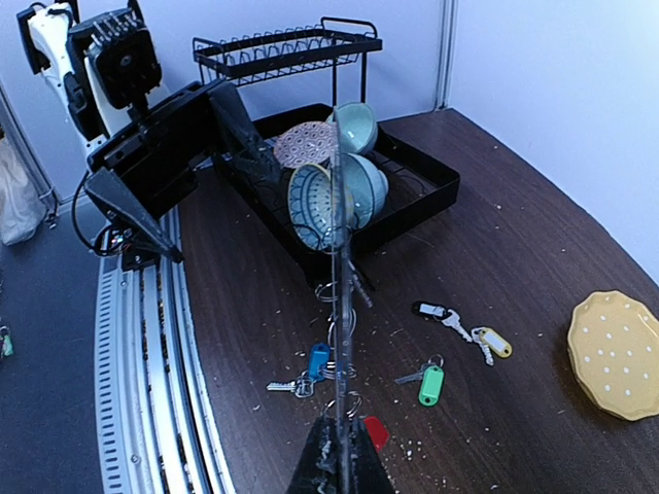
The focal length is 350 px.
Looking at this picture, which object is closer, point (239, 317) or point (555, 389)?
point (555, 389)

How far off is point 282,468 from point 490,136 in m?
0.766

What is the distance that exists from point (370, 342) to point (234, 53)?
545mm

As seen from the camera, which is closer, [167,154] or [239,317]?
[167,154]

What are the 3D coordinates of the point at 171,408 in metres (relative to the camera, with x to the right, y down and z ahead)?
(-0.193, 0.194, 0.353)

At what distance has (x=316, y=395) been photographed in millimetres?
365

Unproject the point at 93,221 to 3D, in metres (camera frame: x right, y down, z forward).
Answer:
(-0.486, -0.046, 0.590)

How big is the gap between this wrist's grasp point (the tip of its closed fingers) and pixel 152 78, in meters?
0.205

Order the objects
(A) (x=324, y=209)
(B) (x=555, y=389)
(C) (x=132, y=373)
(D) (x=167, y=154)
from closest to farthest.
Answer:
1. (D) (x=167, y=154)
2. (B) (x=555, y=389)
3. (C) (x=132, y=373)
4. (A) (x=324, y=209)

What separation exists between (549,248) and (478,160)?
0.255 m

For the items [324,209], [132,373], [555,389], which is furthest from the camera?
[324,209]

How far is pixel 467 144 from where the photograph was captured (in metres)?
0.707

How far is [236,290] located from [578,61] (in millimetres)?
686

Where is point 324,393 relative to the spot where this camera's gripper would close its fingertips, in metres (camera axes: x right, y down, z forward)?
(-0.012, 0.112, 0.275)

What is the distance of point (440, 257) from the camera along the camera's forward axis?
493 millimetres

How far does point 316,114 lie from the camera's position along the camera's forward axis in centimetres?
74.9

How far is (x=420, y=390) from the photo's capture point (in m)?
0.361

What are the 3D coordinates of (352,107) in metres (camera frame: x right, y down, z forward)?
(0.034, -0.253, 0.613)

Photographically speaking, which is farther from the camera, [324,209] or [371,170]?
[324,209]

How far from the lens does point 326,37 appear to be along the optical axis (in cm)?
62.2

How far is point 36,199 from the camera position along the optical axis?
574 millimetres

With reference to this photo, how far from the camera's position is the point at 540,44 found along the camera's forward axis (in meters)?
0.518

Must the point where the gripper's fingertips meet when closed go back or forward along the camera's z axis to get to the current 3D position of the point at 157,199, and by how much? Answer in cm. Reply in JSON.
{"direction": "forward", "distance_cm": 13.8}

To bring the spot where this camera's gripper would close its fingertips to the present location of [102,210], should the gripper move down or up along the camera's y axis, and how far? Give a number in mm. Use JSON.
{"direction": "up", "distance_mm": 76}

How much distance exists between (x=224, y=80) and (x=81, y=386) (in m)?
0.429

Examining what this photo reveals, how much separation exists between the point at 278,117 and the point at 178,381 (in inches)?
21.85

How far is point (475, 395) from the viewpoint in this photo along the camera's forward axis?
351 millimetres
